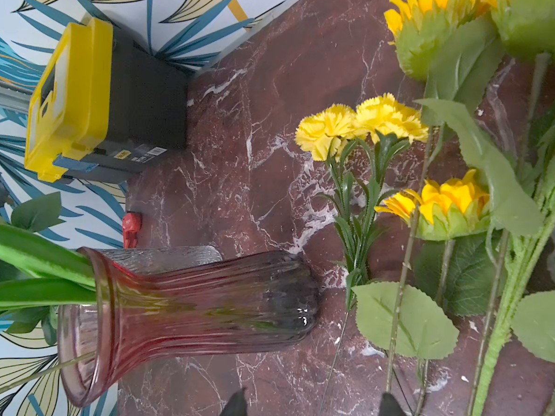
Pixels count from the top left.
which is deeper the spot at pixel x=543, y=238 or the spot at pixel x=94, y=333 the spot at pixel x=94, y=333
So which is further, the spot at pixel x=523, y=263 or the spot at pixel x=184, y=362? the spot at pixel x=184, y=362
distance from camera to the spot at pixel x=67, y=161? 606 mm
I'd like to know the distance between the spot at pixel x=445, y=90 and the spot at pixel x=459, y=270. 128 mm
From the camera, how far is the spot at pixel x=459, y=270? 234 mm
